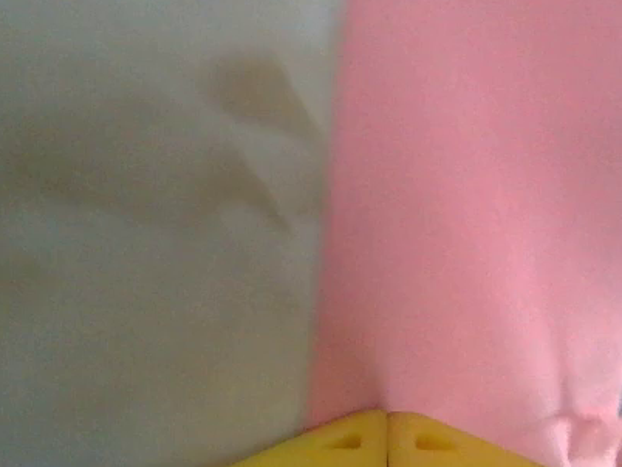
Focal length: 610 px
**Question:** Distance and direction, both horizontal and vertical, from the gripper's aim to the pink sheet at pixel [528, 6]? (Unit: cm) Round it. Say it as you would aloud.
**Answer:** Right by two centimetres, up by six centimetres.

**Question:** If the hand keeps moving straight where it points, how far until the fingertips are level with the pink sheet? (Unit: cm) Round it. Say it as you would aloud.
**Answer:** Three centimetres.

